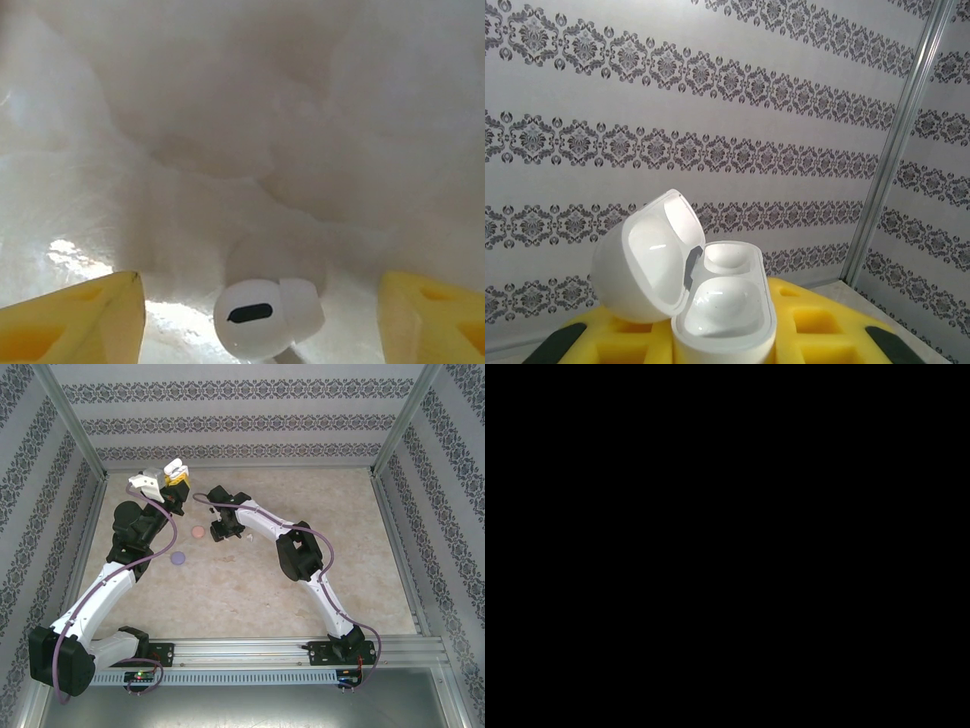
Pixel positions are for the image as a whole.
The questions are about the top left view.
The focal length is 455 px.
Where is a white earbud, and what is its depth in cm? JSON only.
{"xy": [264, 313], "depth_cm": 8.7}
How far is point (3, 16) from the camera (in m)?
0.09
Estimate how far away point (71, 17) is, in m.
0.09
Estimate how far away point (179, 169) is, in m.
0.10
